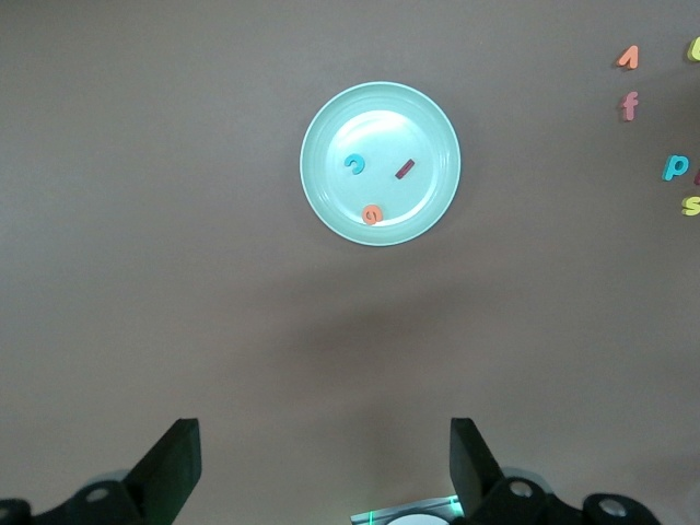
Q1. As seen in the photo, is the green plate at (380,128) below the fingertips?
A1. No.

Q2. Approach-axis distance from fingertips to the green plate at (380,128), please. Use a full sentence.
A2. Along the gripper's pointing direction, the green plate at (380,128) lies ahead of the fingertips by 15 inches.

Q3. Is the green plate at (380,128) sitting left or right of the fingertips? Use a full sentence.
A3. To reach the green plate at (380,128), the hand has to go right.

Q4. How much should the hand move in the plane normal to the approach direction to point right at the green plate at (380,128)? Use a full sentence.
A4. The in-plane displacement from the gripper axis to the green plate at (380,128) amounts to 2 inches to the right and 8 inches up.

